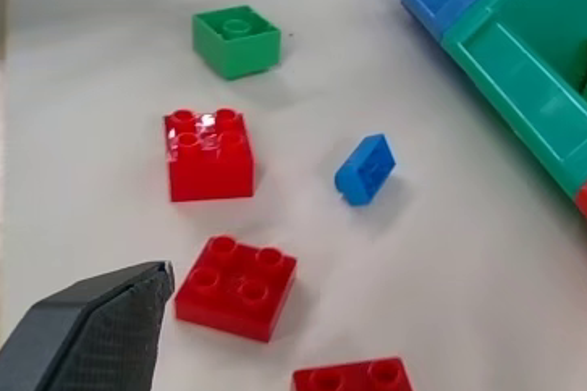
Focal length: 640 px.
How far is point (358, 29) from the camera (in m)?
0.359
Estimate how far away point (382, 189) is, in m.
0.262
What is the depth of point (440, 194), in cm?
26.4
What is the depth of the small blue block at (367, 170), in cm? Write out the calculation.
Physical size ≈ 1.7 cm
Edges: (349, 155), (382, 182)
Size in the image = √((382 − 349)² + (182 − 155)²) = 43 px
Distance from the camera = focal length × physical size ÷ size in the image = 640 × 1.7 ÷ 43 = 25.3 cm
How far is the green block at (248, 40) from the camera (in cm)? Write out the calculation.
Physical size ≈ 4.1 cm
Edges: (195, 49), (279, 35)
Size in the image = √((279 − 195)² + (49 − 35)²) = 85 px
Distance from the camera = focal length × physical size ÷ size in the image = 640 × 4.1 ÷ 85 = 30.9 cm
